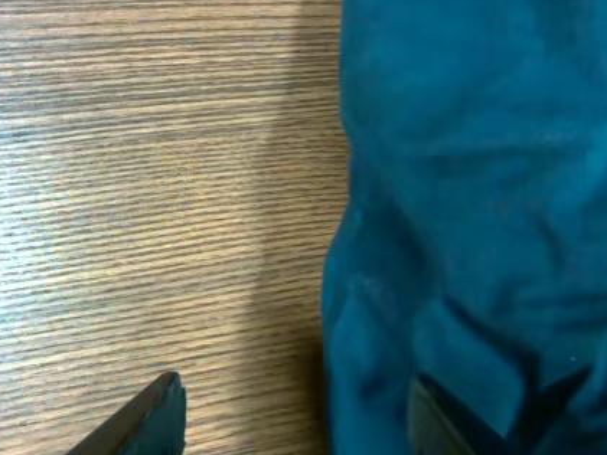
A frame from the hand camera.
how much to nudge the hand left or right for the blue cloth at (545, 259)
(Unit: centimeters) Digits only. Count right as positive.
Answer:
9.1
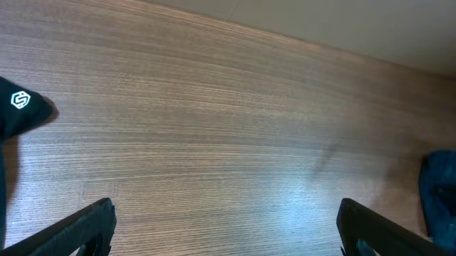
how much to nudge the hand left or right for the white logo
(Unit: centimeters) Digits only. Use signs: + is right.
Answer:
-22.9
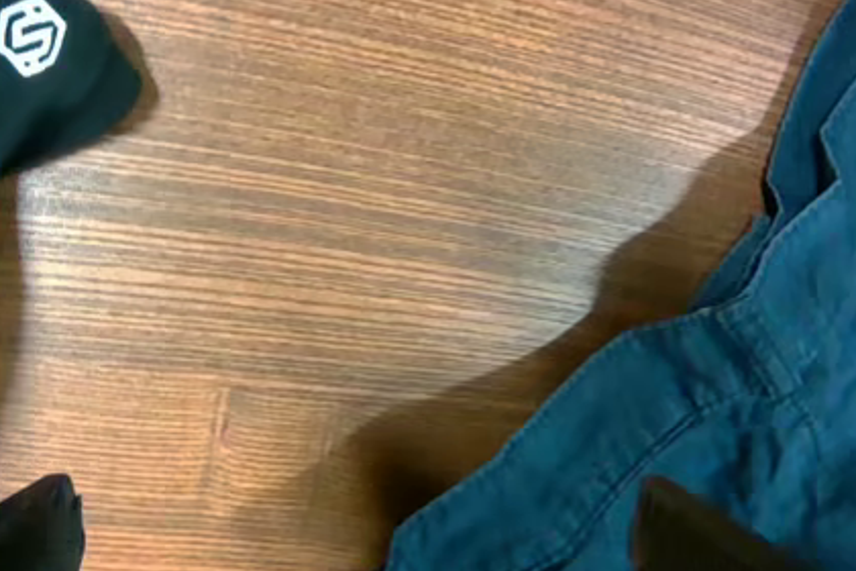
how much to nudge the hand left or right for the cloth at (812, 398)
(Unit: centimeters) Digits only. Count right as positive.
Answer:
16.8
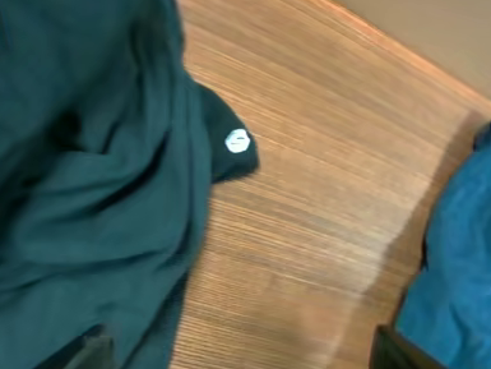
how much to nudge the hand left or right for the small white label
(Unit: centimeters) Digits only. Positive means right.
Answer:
-0.6
